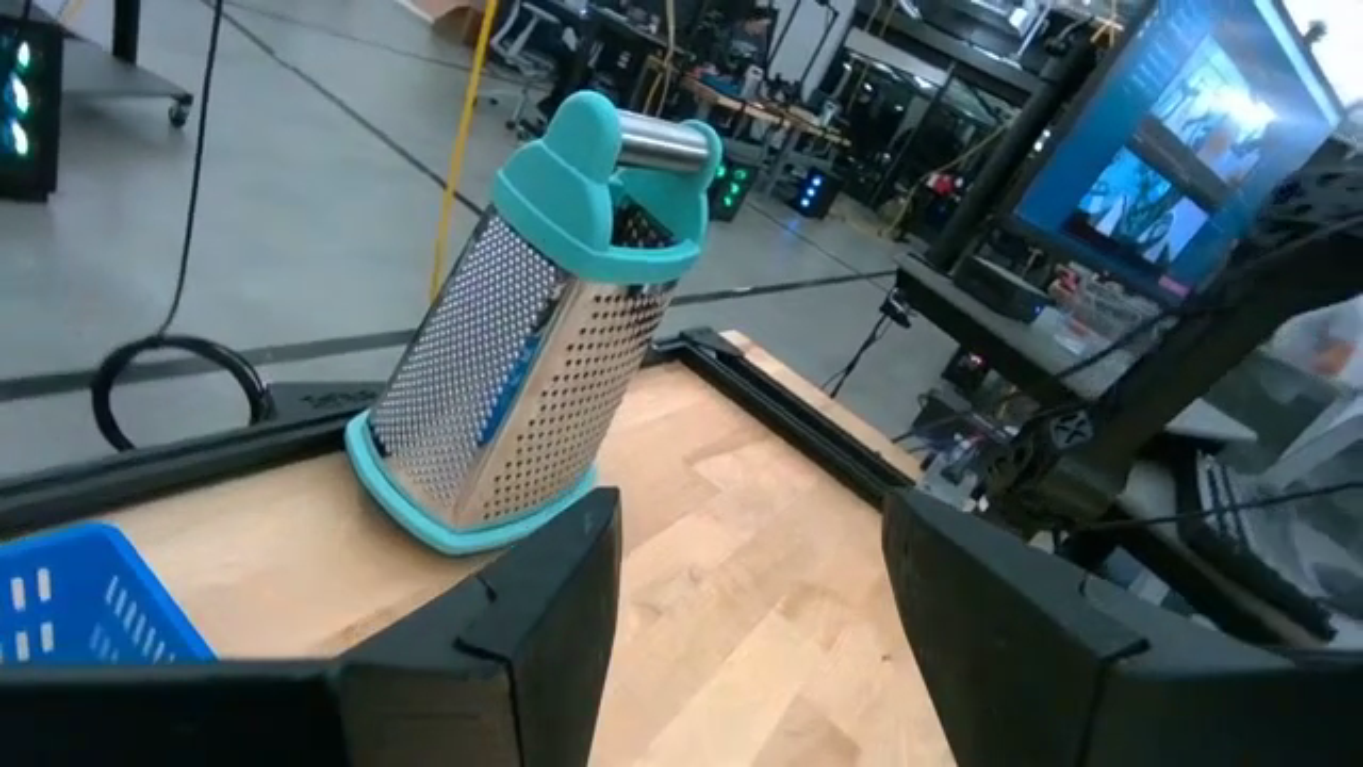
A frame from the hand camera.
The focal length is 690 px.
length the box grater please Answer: 25.2 cm
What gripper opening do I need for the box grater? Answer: 11.4 cm
